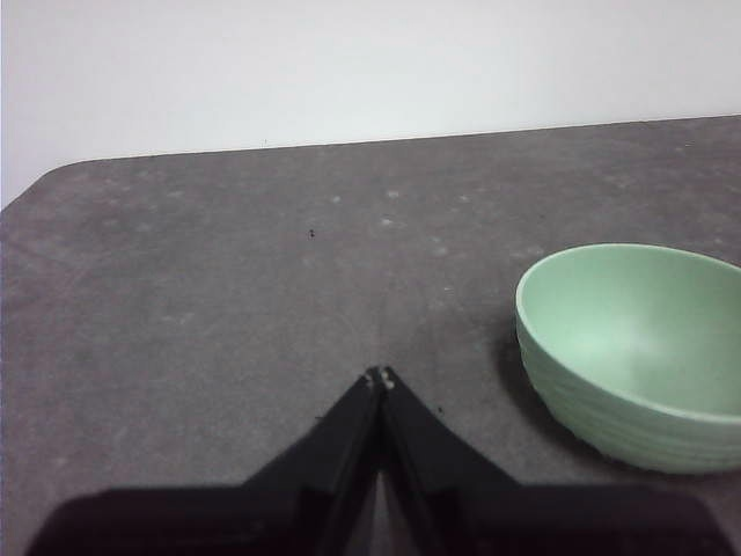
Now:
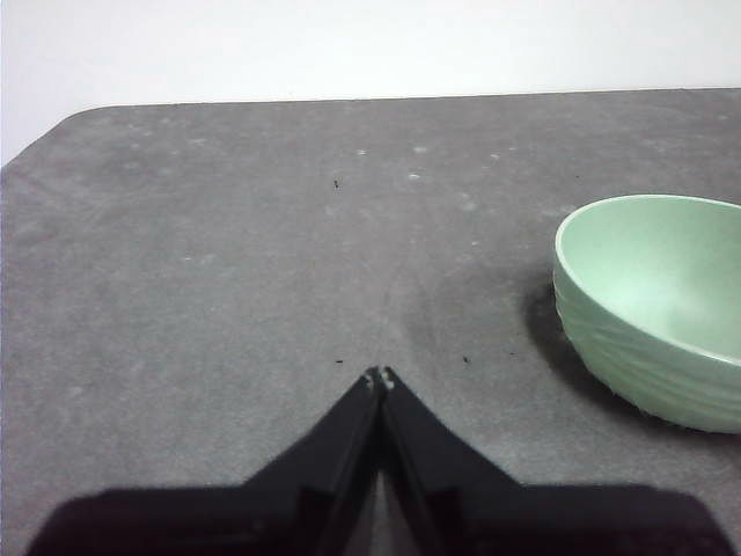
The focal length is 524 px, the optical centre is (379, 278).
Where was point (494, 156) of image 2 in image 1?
[464, 199]
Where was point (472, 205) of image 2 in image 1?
[444, 250]
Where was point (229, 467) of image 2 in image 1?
hidden
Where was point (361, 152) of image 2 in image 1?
[336, 199]
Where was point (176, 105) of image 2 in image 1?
[154, 157]
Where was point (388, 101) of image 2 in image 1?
[361, 145]
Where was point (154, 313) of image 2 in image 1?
[136, 377]
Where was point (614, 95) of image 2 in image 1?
[576, 131]
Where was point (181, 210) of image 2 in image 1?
[160, 267]
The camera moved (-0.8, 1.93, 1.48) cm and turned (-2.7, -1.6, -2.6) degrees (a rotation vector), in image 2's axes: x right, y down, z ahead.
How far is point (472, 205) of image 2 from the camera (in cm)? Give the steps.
Match in image 1: (444, 250)
Lens distortion: small
Corrected for the turn = (444, 250) rotated by (2.7, 1.6, 2.6) degrees = (461, 228)
Parallax in y = 228 - 205 = 23 px
Pixels from centre = 228 - 278 = -50 px
Depth = (focal length * move down - pixels from centre * move ahead) / parallax = (524 * 1.93 - (-50) * 1.48) / 23 = (1011.32 - (-74)) / 23 = 1085.32 / 23 = 47.2 cm
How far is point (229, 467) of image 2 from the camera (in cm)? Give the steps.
Match in image 1: hidden, so can't triangulate
Depth by eye: about 25.0 cm
